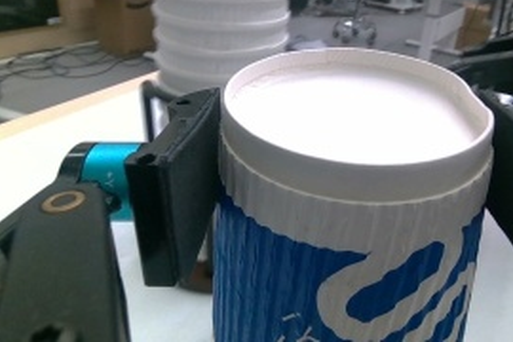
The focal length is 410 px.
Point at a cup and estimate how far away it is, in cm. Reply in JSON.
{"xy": [354, 200], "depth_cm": 7.1}
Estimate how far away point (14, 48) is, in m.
2.31
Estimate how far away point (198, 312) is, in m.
0.25
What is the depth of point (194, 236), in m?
0.08
